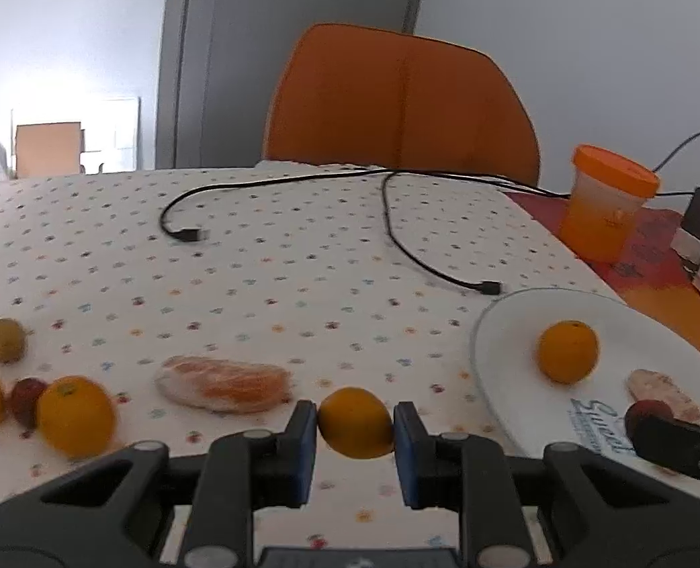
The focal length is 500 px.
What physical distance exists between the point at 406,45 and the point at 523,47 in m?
0.603

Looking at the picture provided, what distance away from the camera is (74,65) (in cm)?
135.9

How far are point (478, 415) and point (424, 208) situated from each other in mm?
284

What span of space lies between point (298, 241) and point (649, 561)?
38.5 cm

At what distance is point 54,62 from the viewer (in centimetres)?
132.4

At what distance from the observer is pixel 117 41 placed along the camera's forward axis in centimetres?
137.7

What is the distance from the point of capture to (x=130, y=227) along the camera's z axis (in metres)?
0.394

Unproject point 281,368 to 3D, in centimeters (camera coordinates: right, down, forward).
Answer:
(-3.8, 4.7, 27.4)

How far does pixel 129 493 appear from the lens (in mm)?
73

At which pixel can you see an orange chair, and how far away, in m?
(402, 105), 0.802 m

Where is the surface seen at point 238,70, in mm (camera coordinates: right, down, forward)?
(-384, -732, 1575)

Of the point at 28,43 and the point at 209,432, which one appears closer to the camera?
the point at 209,432

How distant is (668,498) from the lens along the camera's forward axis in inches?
2.66

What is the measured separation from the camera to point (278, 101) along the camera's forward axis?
671 millimetres

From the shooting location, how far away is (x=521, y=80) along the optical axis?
1.225 m

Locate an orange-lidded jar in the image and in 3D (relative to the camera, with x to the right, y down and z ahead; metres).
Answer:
[606,203], at (0.270, -0.087, 0.474)

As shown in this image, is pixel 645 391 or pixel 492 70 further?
pixel 492 70

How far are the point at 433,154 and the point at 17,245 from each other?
26.26 inches

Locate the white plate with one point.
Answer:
(506, 330)

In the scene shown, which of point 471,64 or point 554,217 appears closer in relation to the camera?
point 554,217

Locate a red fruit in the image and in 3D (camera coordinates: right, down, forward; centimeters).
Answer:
[27,401], at (-15.9, 5.7, 20.5)
